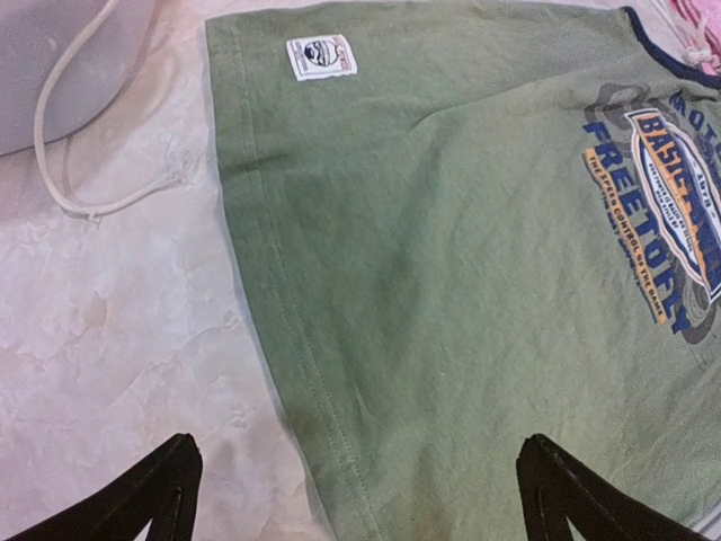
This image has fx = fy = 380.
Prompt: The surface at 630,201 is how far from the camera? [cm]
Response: Close to 23.2 centimetres.

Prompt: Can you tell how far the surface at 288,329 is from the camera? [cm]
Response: It's 18.4 centimetres away.

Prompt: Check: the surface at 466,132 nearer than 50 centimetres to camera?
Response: yes

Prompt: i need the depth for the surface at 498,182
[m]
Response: Its depth is about 0.218 metres.

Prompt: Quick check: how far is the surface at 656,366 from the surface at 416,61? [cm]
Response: The distance is about 27.0 centimetres.

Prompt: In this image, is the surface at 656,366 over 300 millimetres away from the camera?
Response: no

